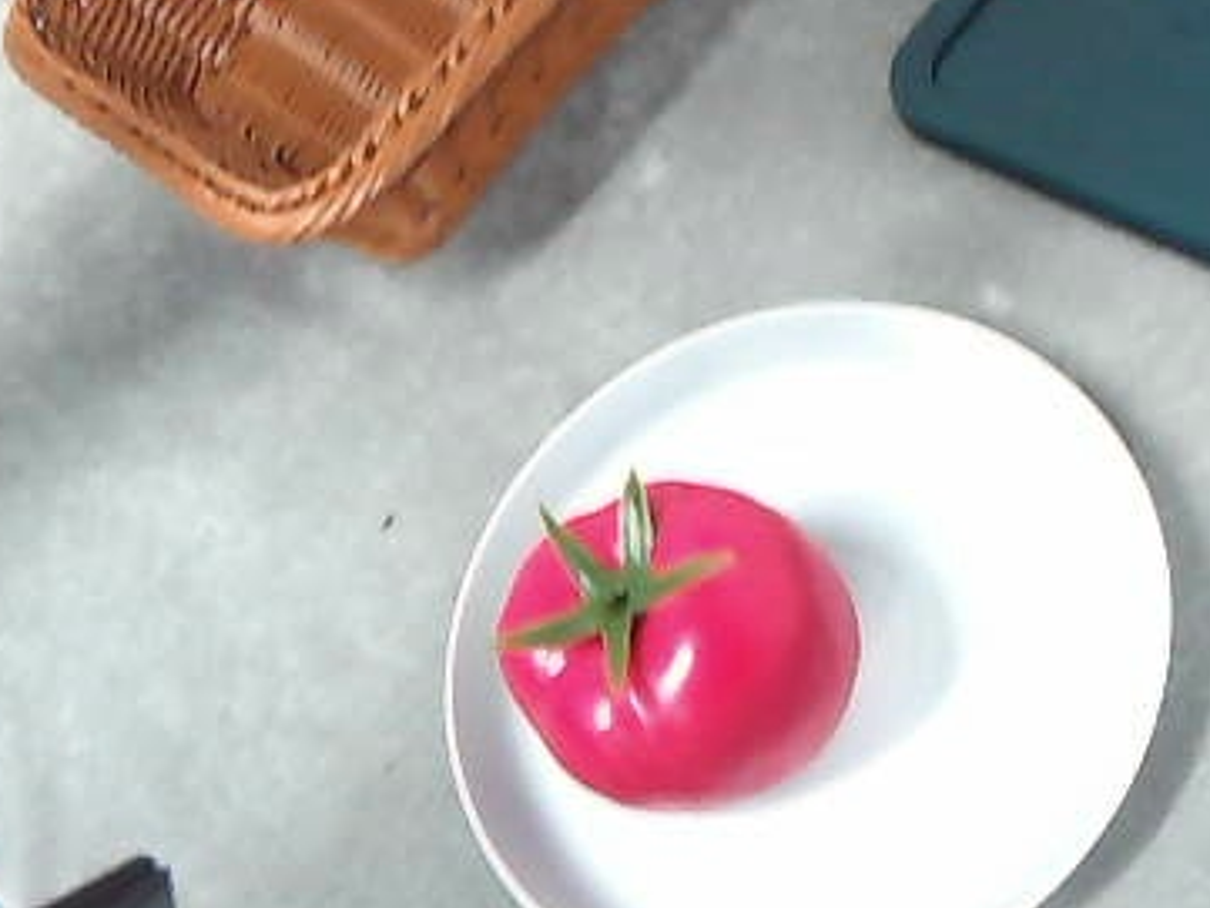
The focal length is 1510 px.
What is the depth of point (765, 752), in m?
0.34
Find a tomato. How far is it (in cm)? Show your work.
Pixel: (675, 624)
Endpoints: (501, 643), (859, 643)
Span in pixels = 859 - 501 = 358 px
Physical span ≈ 8.3 cm
Depth = focal length × physical span / span in pixels = 1510 × 8.3 / 358 = 35.0 cm
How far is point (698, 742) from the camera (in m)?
0.33
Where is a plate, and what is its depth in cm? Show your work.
Pixel: (980, 507)
Endpoints: (447, 656), (1168, 656)
Span in pixels = 1168 - 447 = 721 px
Physical span ≈ 18.4 cm
Depth = focal length × physical span / span in pixels = 1510 × 18.4 / 721 = 38.5 cm
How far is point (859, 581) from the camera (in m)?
0.39
